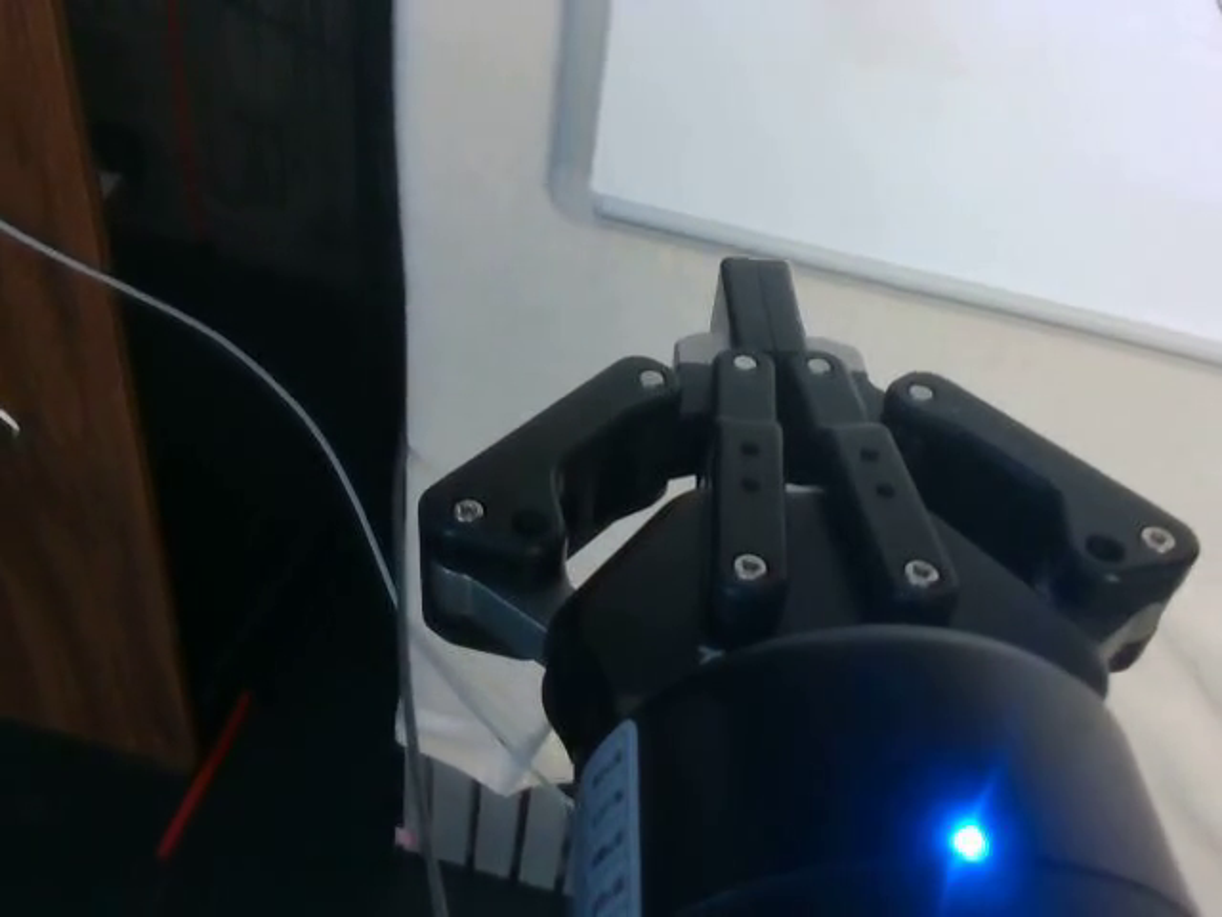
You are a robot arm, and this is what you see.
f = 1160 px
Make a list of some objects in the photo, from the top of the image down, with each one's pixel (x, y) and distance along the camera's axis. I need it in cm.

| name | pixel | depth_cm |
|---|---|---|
| white board | [1043, 159] | 49.5 |
| brown wooden panel | [88, 640] | 96.7 |

